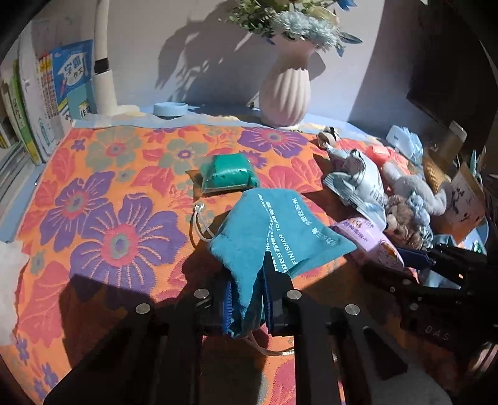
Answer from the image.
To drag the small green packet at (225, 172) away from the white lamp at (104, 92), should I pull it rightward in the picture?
yes

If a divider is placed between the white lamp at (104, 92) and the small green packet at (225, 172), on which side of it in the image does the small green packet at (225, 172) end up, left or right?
right

